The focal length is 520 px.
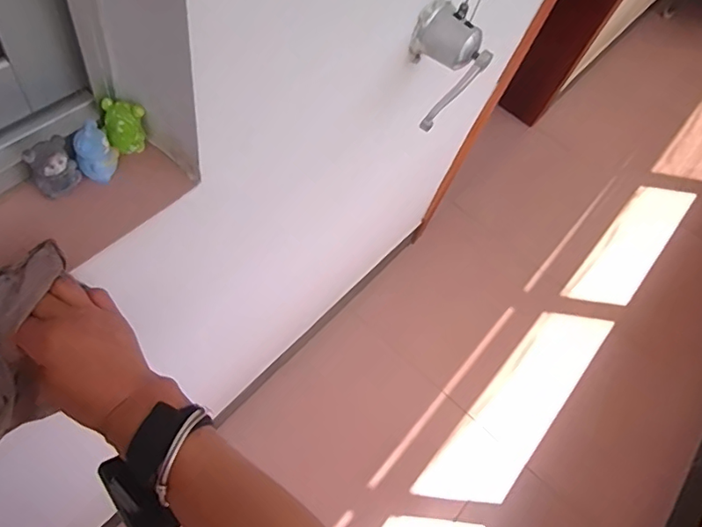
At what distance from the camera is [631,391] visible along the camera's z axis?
171.0 centimetres

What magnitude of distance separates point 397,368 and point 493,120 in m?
1.156

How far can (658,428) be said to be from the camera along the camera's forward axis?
5.261ft

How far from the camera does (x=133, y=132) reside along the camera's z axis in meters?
0.481

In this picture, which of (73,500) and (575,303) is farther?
(575,303)

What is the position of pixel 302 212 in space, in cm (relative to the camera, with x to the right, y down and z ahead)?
(-8.8, -8.9, 90.7)

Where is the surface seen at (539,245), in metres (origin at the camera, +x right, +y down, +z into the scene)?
(0.654, -0.062, 1.881)

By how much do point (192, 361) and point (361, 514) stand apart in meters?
0.651

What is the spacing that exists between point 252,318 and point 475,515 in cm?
80.8

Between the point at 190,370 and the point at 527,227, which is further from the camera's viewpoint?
the point at 527,227

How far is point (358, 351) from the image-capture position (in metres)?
1.563

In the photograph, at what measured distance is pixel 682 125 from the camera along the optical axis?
7.624ft

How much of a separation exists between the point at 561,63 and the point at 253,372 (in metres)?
1.513

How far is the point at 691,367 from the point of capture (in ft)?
5.576

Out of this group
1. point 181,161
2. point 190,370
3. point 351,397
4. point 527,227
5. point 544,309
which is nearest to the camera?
point 181,161

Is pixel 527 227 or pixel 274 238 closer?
pixel 274 238

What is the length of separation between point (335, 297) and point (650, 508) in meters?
1.001

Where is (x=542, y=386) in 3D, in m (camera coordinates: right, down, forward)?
(0.566, 0.368, 1.613)

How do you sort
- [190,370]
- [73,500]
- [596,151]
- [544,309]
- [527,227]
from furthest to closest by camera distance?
1. [596,151]
2. [527,227]
3. [544,309]
4. [190,370]
5. [73,500]

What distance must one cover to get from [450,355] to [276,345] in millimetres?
579

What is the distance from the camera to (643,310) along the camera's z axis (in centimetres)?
185.3

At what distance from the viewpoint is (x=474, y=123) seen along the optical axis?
1.297m

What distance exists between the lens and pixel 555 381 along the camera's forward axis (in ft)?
5.338
